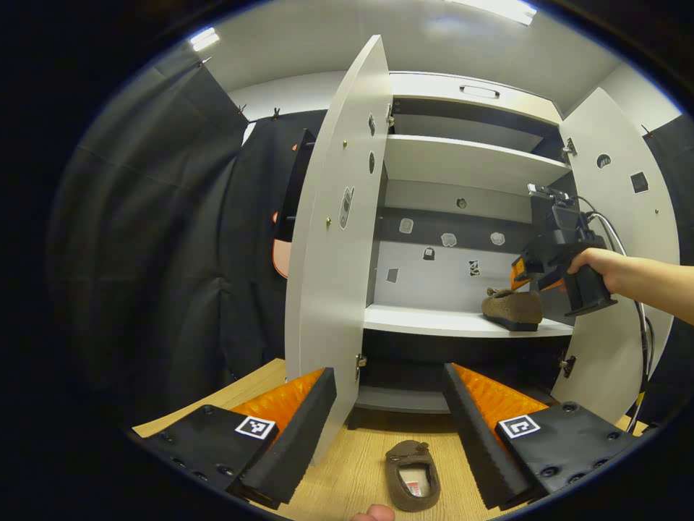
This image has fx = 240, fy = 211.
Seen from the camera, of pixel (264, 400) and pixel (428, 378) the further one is pixel (428, 378).
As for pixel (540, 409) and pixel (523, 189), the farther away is pixel (523, 189).
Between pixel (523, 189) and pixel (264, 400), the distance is 0.797 meters.
